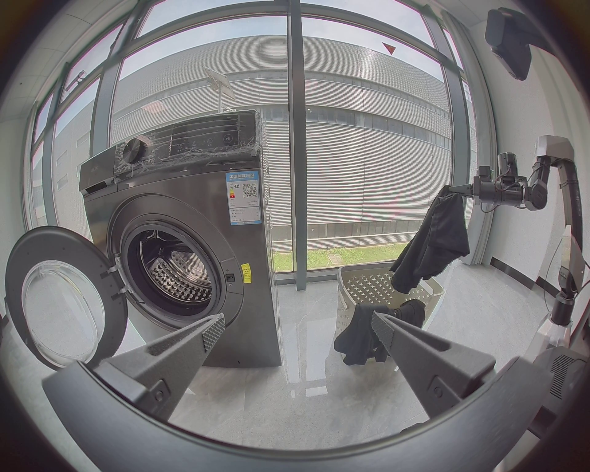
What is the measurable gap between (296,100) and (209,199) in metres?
0.741

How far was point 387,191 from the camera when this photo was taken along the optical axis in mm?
1032

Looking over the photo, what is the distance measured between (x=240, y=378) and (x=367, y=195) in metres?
1.229

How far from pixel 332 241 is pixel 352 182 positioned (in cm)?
42.2

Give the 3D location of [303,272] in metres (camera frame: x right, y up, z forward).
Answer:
(0.056, -0.236, 1.000)

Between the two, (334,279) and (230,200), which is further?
(334,279)

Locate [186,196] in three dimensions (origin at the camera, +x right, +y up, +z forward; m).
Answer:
(-0.230, 0.084, 0.297)

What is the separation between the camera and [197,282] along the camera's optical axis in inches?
20.27

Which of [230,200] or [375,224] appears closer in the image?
[230,200]

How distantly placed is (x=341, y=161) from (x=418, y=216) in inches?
33.26

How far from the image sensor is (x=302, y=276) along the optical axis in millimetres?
1010

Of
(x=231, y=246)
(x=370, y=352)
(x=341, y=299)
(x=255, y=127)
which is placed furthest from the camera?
(x=341, y=299)

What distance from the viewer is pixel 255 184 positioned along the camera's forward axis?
309 mm

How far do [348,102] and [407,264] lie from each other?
3.389ft

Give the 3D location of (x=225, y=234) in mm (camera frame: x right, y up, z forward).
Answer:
(-153, 2, 336)

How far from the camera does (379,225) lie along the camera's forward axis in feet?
3.667

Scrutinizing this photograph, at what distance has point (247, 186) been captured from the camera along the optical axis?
12.12 inches

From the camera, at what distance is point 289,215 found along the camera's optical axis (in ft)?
3.243

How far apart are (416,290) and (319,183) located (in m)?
0.785

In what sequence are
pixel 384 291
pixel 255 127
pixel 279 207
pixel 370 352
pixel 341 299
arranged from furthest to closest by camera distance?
pixel 279 207 > pixel 384 291 > pixel 341 299 > pixel 370 352 > pixel 255 127

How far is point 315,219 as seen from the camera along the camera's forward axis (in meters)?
1.037

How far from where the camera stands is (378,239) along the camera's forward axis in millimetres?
1160

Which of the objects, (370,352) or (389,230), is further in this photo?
(389,230)
